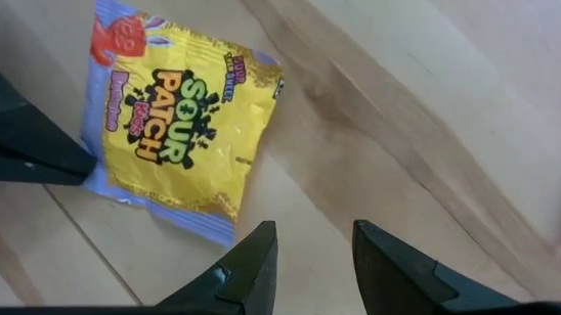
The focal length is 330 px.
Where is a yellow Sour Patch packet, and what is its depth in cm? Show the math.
Pixel: (191, 86)
Opposite edges: (137, 195), (194, 32)
Size in the image = √((194 - 137)² + (195 - 32)²) = 173 px
Actual size ≈ 7.2 cm
Depth = focal length × actual size / size in the image = 330 × 7.2 / 173 = 13.7 cm
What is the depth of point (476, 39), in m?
0.129
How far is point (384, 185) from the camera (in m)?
0.133
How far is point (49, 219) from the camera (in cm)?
15.1
